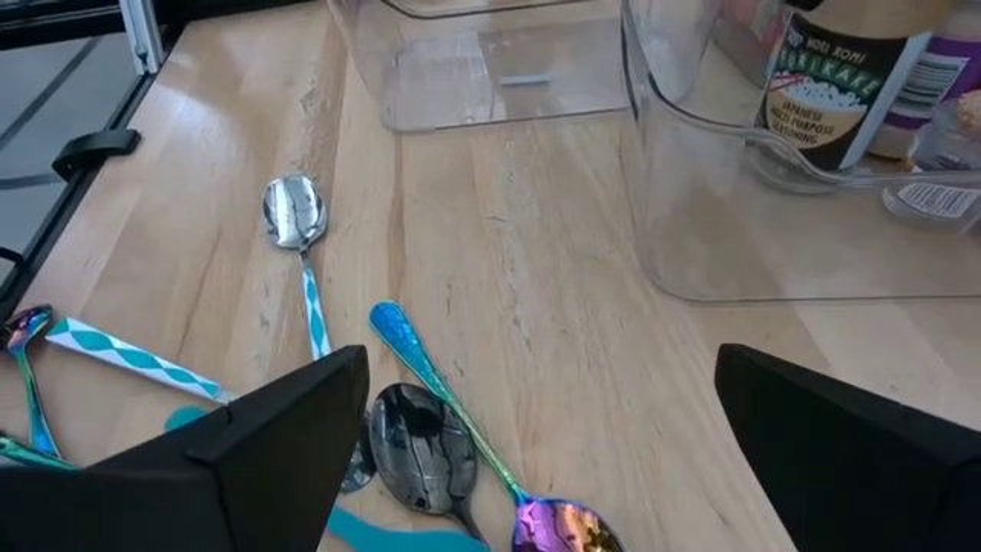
Suppose an object were set at the exact midpoint of the iridescent spoon at [557, 526] and the metal utensil at [295, 212]. Would it show up right of the iridescent spoon at [557, 526] in the image?

no

Which direction should the iridescent spoon at [557, 526] be pushed, away from the camera or toward the camera, so it ends up the same distance from the lens as the metal utensil at [295, 212]?

away from the camera

Which way should the metal utensil at [295, 212] slide to reach the farther side edge of the photo, left or right?

right

Would a student be correct in claiming the camera is closer to the metal utensil at [295, 212] than to the iridescent spoon at [557, 526]?

no

